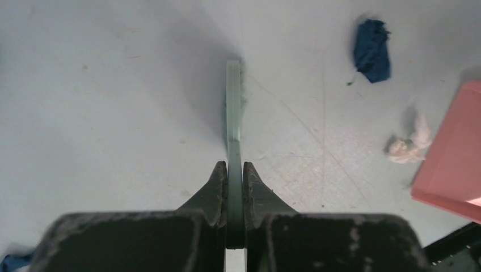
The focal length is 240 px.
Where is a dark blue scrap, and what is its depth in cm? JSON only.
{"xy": [371, 56], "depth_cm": 24.8}
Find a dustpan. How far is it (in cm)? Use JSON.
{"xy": [446, 187], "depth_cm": 30.0}
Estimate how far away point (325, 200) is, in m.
0.312
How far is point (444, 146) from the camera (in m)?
0.283
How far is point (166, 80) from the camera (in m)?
0.272
